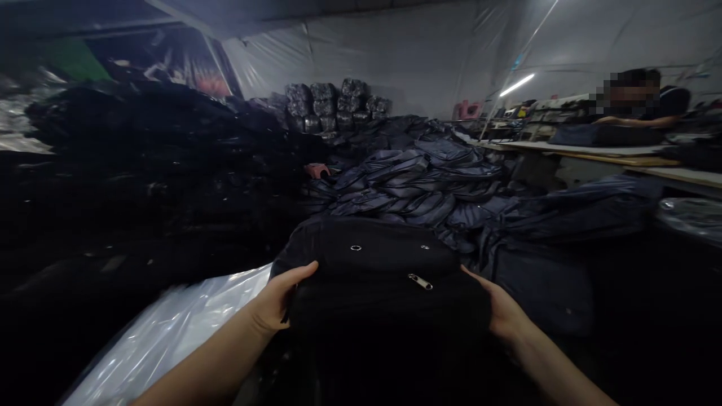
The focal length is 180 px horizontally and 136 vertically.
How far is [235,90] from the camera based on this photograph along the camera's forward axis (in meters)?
3.88

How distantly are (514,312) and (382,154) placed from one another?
1.57m

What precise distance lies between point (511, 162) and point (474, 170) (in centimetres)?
147.6

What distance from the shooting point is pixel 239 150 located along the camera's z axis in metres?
1.30

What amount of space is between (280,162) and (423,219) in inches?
49.35

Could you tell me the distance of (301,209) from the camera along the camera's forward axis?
1.50m

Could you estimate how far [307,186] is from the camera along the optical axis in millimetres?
1815

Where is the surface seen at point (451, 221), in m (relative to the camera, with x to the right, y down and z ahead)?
(0.562, 0.140, 1.175)

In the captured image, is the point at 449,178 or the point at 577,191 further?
the point at 449,178

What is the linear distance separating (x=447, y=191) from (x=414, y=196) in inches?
9.38

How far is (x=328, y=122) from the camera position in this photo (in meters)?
4.00

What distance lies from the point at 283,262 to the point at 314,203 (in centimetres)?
140.3

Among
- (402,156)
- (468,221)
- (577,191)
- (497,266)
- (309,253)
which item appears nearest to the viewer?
(309,253)

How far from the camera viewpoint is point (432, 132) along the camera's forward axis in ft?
9.41

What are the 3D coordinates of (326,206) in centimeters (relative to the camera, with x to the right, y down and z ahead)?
(-37.1, 1.9, 167.3)

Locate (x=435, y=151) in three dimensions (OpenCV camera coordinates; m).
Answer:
(0.527, -0.543, 1.355)

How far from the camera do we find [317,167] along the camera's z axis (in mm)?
2444

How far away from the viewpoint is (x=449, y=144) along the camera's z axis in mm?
1501

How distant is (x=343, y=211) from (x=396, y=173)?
58.2 cm

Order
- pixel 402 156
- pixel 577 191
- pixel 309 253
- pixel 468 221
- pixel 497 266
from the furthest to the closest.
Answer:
pixel 402 156 > pixel 468 221 > pixel 497 266 > pixel 577 191 > pixel 309 253

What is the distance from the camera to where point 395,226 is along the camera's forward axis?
1.070ft

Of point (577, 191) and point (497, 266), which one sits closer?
point (577, 191)
